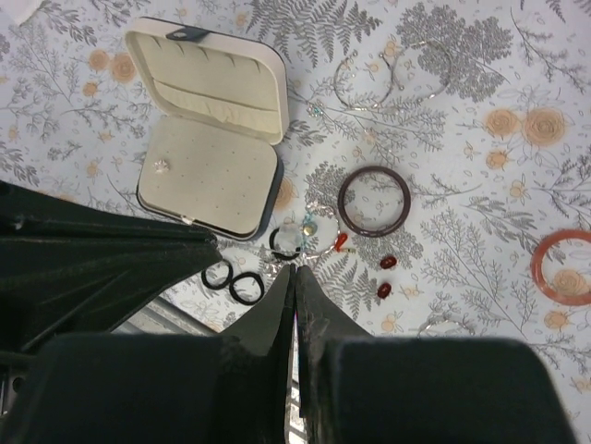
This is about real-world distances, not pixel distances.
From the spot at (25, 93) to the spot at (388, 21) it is 48.6cm.
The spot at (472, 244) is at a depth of 38.0cm.
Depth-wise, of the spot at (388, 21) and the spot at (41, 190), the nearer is the spot at (388, 21).
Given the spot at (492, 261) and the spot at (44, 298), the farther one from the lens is the spot at (492, 261).
